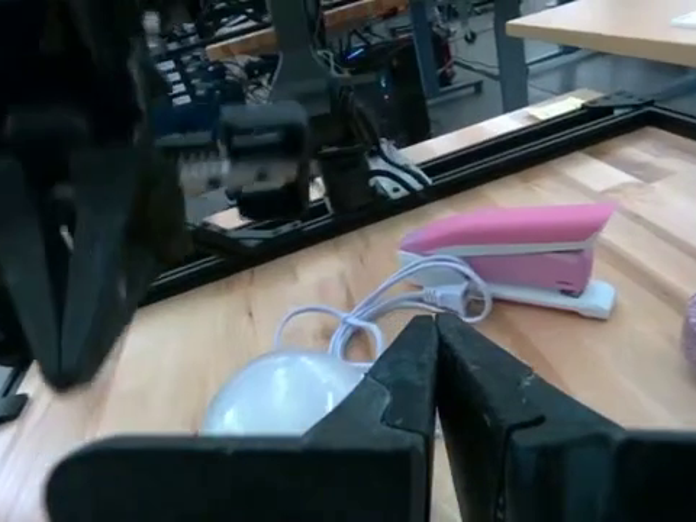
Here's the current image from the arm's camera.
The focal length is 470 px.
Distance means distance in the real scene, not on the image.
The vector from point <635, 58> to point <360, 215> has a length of 45.6cm.
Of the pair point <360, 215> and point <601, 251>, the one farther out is point <360, 215>.
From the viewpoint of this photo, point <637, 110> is 49.9cm away.
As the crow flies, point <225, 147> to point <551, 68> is 265.6cm.
